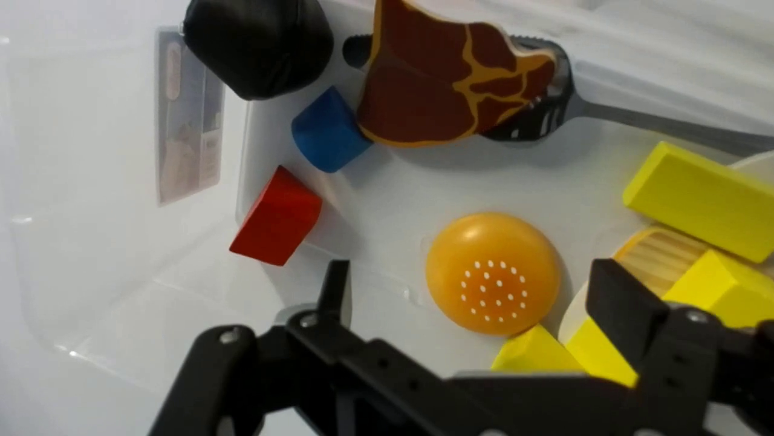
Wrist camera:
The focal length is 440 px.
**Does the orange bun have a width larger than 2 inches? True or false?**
True

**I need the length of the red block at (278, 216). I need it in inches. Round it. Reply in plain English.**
I make the red block at (278, 216) about 2 inches.

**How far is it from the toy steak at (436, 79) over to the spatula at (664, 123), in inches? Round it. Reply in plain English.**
Roughly 4 inches.

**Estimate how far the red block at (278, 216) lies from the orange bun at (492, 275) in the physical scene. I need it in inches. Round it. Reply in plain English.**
5 inches or so.

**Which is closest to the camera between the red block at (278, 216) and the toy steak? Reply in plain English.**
It looks like the toy steak is nearer.

